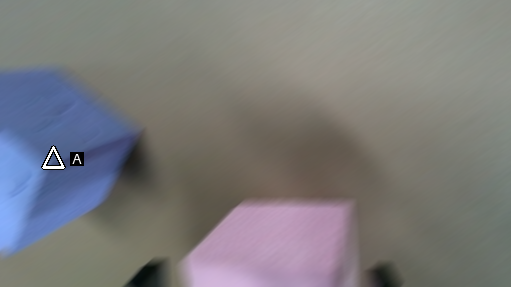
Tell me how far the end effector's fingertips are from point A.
11 cm
